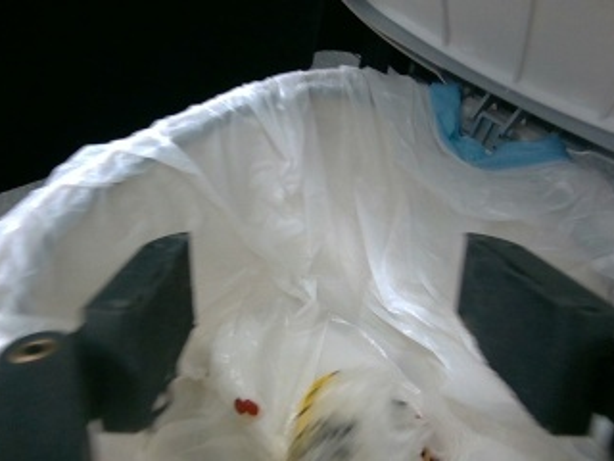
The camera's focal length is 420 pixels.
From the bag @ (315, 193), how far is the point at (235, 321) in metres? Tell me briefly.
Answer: Straight-line distance, the bag @ (315, 193) to the point at (235, 321): 0.111 meters.
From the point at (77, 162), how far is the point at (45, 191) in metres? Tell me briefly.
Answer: Straight-line distance, the point at (77, 162) to the point at (45, 191): 0.016 meters.
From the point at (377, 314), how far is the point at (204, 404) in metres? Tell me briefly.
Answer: Straight-line distance, the point at (377, 314) to the point at (204, 404): 0.132 meters.
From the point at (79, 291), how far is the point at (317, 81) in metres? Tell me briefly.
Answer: Straight-line distance, the point at (79, 291) to the point at (317, 81): 0.139 meters.
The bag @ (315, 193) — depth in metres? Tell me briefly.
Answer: Along the camera's viewing axis, the bag @ (315, 193) is 0.241 meters out.
